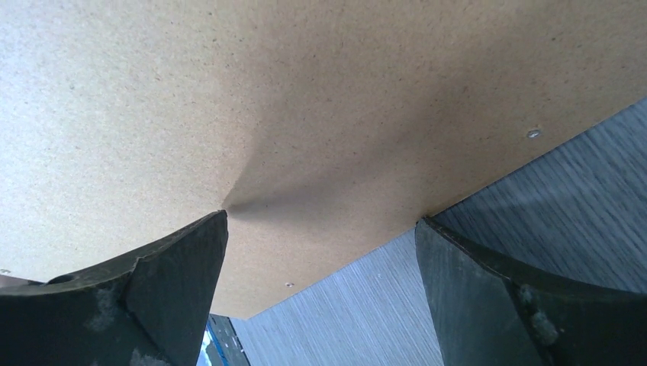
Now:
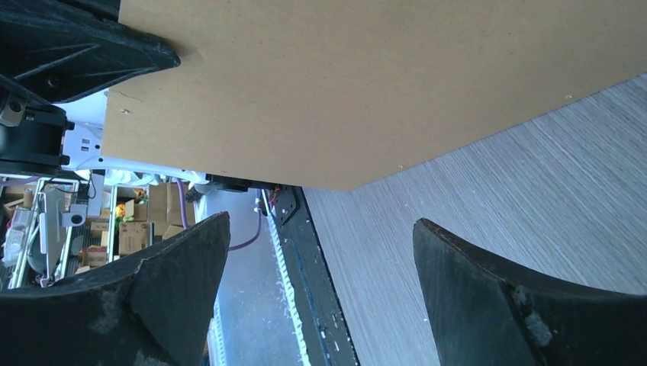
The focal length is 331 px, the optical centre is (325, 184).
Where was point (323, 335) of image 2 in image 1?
hidden
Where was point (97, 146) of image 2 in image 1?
out of view
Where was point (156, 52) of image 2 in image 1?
moved
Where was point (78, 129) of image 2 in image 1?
out of view
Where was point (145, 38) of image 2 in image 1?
moved
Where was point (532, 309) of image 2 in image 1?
on the gripper
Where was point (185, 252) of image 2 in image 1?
on the gripper
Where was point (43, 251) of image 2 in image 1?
out of view
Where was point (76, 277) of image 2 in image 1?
on the gripper
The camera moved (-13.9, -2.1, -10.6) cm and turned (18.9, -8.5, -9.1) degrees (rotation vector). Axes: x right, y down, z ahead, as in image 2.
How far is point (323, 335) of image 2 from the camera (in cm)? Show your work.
In image 1: hidden, so can't triangulate
Estimated depth: about 49.2 cm
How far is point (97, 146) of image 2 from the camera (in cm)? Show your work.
In image 1: out of view, so can't triangulate
Estimated depth: about 44.9 cm
